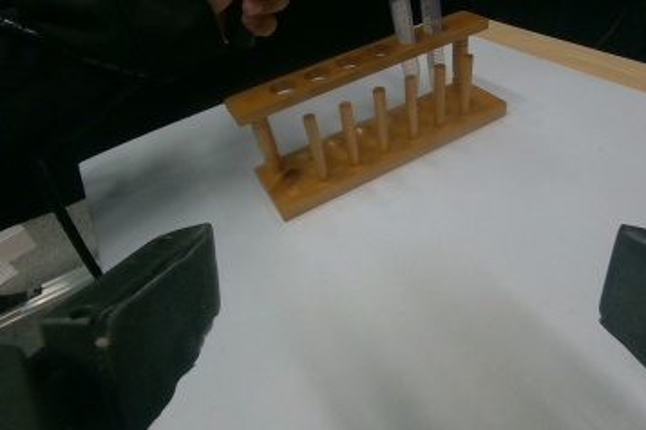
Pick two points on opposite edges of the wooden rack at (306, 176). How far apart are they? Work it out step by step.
Actual size ~ 20.3 cm
Opposite edges: (264, 155), (472, 62)
Apparent size = sqrt((472 - 264)**2 + (155 - 62)**2) = 228 px
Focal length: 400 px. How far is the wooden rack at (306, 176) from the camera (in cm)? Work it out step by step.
Distance from the camera = focal length * actual size / apparent size = 400 * 20.3 / 228 = 35.6 cm
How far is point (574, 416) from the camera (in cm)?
19.5
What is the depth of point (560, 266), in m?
0.258
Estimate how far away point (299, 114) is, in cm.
44.3
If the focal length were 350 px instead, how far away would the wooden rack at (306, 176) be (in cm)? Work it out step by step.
Distance from the camera = focal length * actual size / apparent size = 350 * 20.3 / 228 = 31.2 cm
